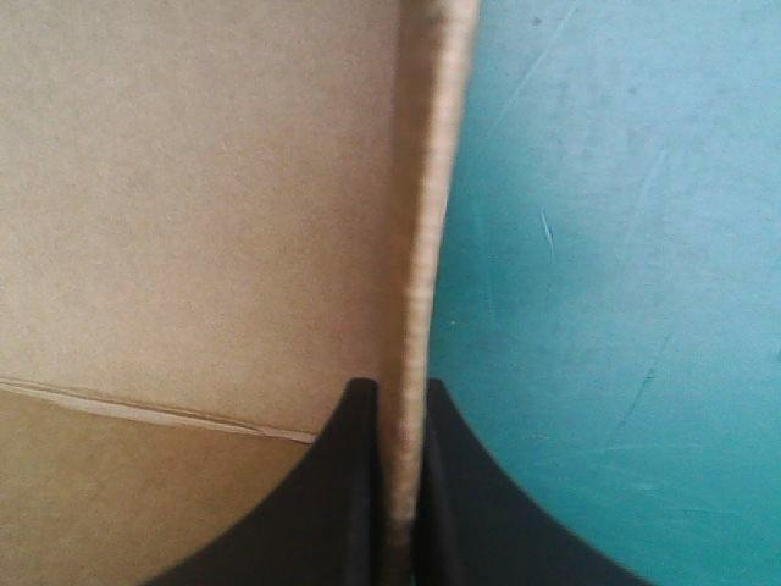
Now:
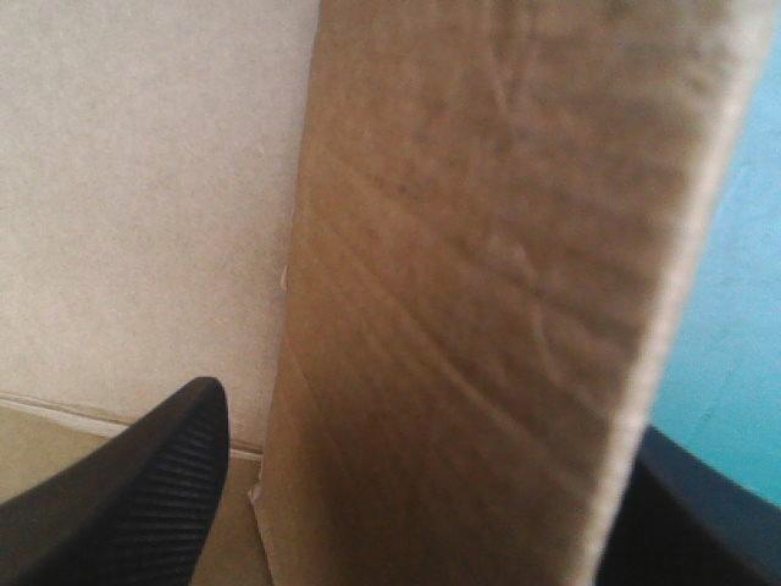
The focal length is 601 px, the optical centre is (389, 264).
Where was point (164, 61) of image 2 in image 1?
[157, 72]
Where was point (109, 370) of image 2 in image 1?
[112, 354]
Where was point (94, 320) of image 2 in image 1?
[99, 307]
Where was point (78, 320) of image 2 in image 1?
[84, 308]
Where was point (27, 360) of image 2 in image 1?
[38, 347]
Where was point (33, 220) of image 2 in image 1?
[44, 217]
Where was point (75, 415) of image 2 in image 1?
[82, 397]
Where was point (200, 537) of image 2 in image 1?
on the gripper
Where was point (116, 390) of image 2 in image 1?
[119, 372]
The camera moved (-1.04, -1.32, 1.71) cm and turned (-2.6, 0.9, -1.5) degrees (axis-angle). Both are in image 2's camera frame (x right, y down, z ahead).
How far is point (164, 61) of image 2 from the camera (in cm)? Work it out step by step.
Same point in image 1: (157, 72)
Lens distortion: small
With the camera's turn undone = (157, 72) rotated by (2.6, -0.9, 1.5) degrees = (148, 34)
Parallax in y = 34 - 61 = -27 px
Pixels from centre = 34 - 264 = -230 px
Depth = (focal length × move down - pixels from centre × move ahead) / parallax = (601 × (-1.32) - (-230) × 1.71) / (-27) = (-793.32 - (-393.3)) / (-27) = -400.02 / (-27) = 14.8 cm
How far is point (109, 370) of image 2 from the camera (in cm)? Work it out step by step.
Same point in image 1: (112, 354)
Lens distortion: small
With the camera's turn undone = (112, 354) rotated by (2.6, -0.9, 1.5) degrees = (100, 319)
Parallax in y = 319 - 370 = -51 px
Pixels from centre = 319 - 264 = 55 px
Depth = (focal length × move down - pixels from centre × move ahead) / parallax = (601 × (-1.32) - 55 × 1.71) / (-51) = (-793.32 - 94.05) / (-51) = -887.37 / (-51) = 17.4 cm
